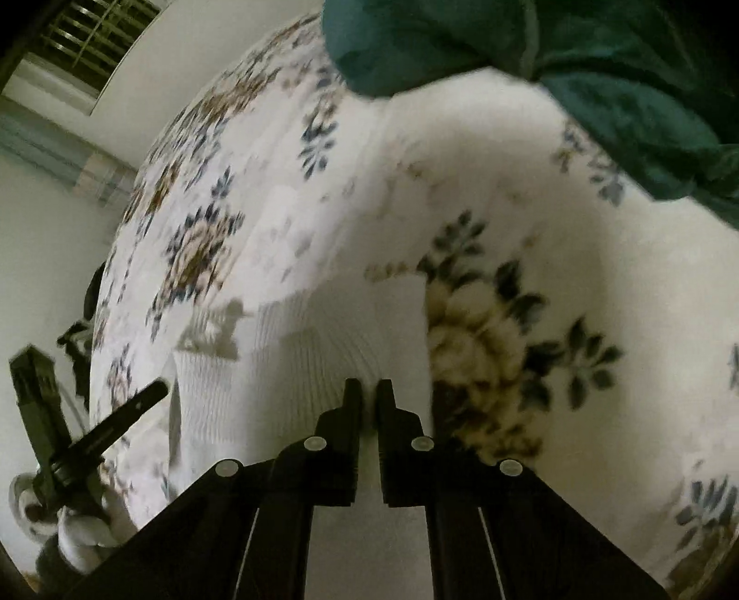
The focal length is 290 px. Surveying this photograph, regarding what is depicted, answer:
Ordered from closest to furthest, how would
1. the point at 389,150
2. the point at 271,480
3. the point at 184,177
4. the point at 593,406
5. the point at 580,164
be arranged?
1. the point at 271,480
2. the point at 593,406
3. the point at 580,164
4. the point at 389,150
5. the point at 184,177

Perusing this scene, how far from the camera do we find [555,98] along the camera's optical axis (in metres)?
0.17

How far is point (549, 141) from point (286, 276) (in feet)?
0.85

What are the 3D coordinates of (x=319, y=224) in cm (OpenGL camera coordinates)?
(-4.5, 6.8, -25.1)

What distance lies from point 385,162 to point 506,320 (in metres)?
0.17

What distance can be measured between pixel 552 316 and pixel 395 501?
0.485 ft

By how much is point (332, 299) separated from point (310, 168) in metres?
0.18

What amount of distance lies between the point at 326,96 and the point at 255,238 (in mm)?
218

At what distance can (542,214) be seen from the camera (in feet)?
0.55

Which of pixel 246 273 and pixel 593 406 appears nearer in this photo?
pixel 593 406

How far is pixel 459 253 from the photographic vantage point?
0.19 metres

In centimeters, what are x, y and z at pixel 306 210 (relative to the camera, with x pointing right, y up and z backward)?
(-6.0, 8.6, -26.3)

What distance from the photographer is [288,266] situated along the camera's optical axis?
254 mm

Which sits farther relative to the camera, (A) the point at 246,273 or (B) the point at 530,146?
(A) the point at 246,273

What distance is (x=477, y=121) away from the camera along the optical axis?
0.680 feet

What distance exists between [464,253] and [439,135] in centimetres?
11.9

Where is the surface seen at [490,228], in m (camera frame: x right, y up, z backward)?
(0.084, 0.050, -0.184)

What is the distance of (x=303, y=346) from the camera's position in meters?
0.17

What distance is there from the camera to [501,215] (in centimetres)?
18.2

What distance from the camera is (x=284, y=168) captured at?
301 mm

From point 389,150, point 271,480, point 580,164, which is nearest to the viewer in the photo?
point 271,480

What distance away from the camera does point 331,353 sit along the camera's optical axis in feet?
0.51

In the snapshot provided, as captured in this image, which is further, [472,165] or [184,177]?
[184,177]
